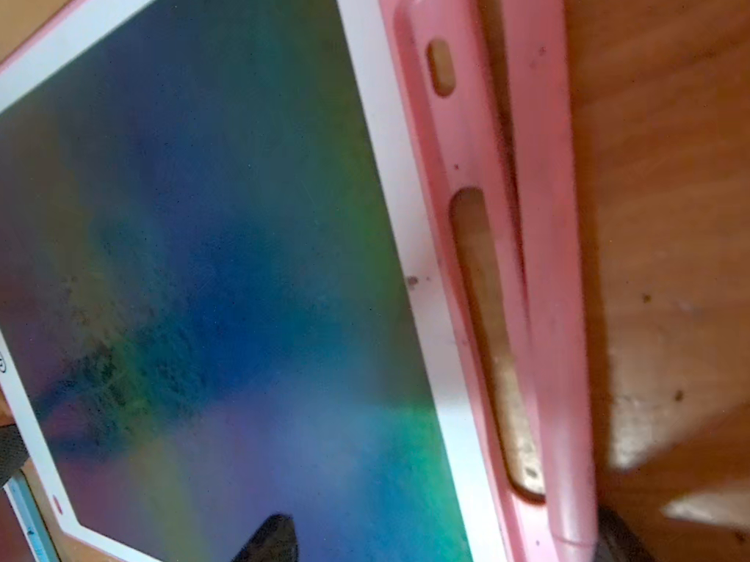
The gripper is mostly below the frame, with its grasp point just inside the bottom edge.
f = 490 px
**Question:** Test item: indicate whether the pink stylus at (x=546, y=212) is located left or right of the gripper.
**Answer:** right

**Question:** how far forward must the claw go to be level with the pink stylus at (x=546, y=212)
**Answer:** 0.014 m

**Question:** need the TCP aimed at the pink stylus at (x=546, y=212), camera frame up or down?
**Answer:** up

